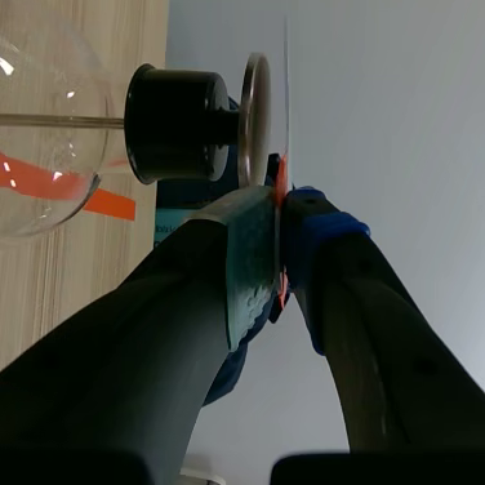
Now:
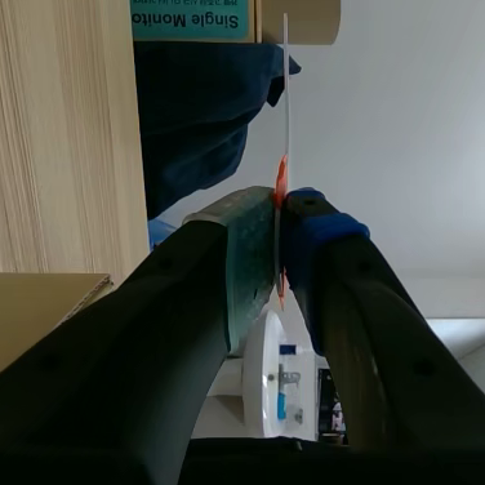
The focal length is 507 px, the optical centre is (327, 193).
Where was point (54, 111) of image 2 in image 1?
hidden
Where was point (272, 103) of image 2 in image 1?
[273, 321]
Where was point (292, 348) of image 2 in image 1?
out of view
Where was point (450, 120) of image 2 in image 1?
[447, 334]
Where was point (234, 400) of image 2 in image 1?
out of view
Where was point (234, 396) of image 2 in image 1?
out of view
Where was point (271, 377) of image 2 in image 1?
out of view
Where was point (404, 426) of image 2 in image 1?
on the gripper
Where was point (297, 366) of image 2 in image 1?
out of view
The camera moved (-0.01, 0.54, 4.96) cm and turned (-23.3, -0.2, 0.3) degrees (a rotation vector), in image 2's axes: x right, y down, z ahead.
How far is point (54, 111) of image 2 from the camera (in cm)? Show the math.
In image 1: hidden, so can't triangulate
Depth ≈ 33.5 cm
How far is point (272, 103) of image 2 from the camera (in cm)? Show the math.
In image 1: (273, 321)
Lens distortion: small
Corrected for the turn = (273, 321) rotated by (23.3, 0.2, -0.3) degrees = (276, 112)
Shift in y = 112 − 103 = 9 px, too small to triangulate
Depth ≈ 72.8 cm
